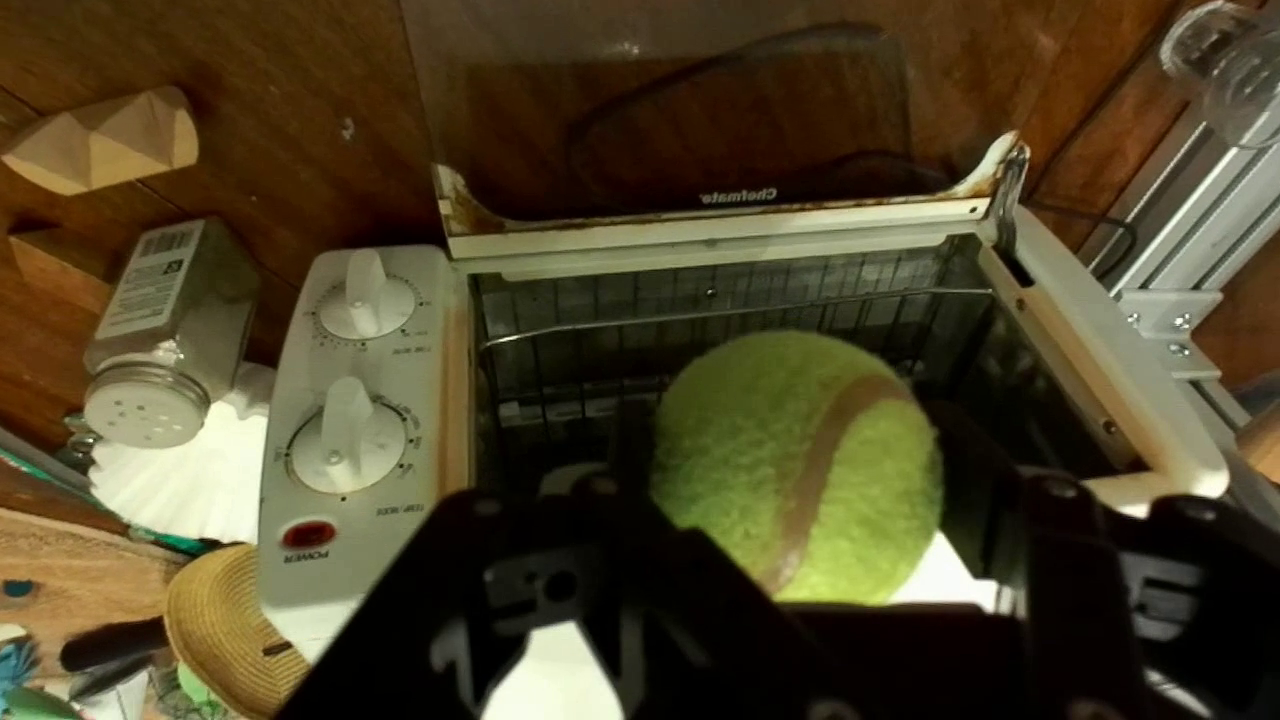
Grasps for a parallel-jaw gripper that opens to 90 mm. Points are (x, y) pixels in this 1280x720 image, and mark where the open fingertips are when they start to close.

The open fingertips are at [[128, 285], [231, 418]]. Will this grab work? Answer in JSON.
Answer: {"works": true}

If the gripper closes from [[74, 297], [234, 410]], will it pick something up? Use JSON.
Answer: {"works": true}

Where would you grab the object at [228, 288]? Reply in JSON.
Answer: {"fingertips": [[95, 292], [220, 417]]}

